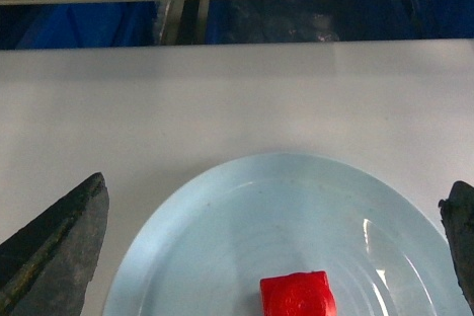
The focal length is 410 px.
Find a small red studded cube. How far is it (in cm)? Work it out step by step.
Pixel: (298, 301)
Endpoints: (263, 309), (333, 300)
Apparent size = sqrt((333 - 263)^2 + (309 - 300)^2) = 71 px
Physical size: about 3.1 cm
Distance from the camera = focal length * physical size / apparent size = 410 * 3.1 / 71 = 17.9 cm
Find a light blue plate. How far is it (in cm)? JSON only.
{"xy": [259, 216], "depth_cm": 24.0}
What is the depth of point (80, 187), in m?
0.09
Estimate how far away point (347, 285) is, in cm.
21.7
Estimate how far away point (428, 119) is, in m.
0.28
